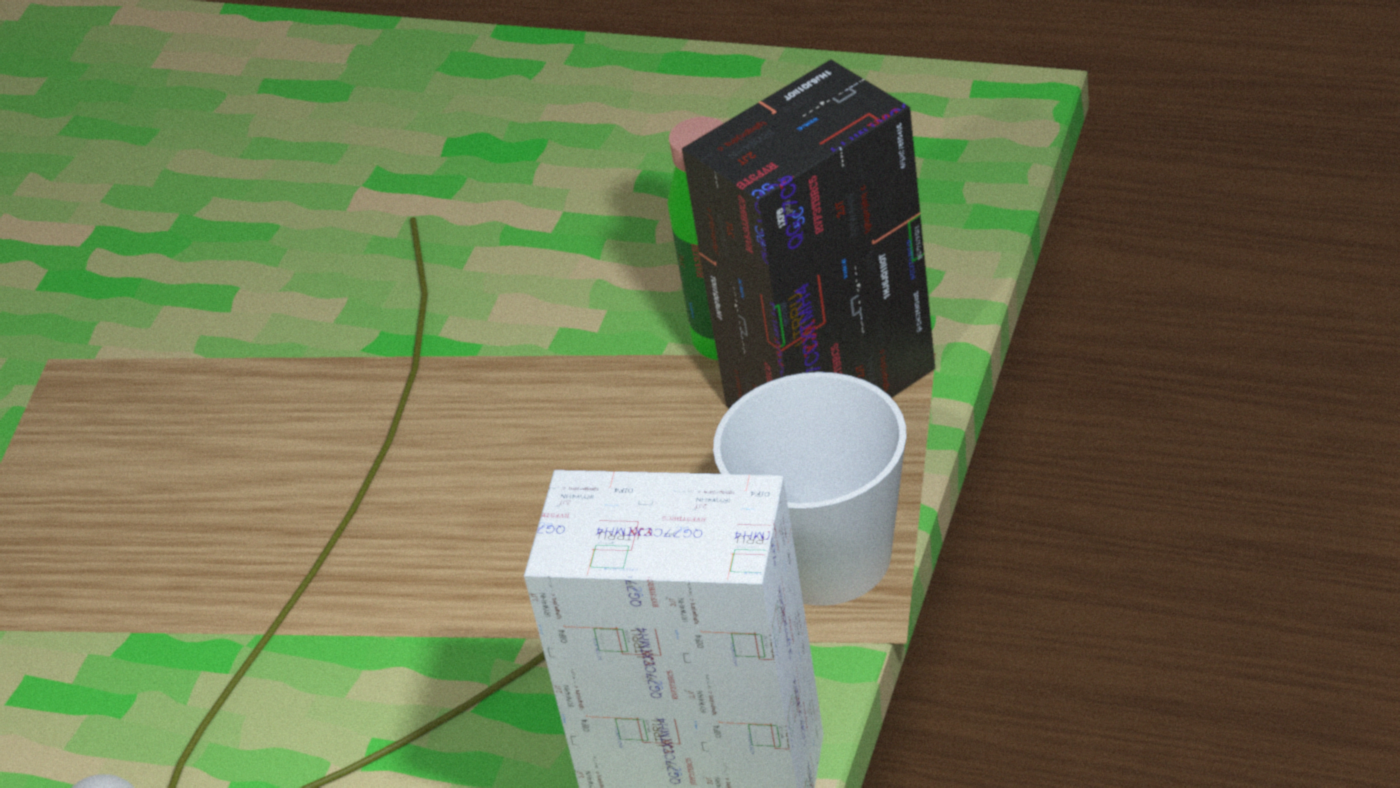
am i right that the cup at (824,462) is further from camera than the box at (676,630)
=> yes
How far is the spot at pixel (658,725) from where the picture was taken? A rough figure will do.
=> 1.1 meters
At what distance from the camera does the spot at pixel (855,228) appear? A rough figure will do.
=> 1.3 meters
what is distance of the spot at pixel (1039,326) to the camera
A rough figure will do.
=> 2.3 meters
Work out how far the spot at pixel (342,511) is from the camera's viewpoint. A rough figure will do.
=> 1.4 meters
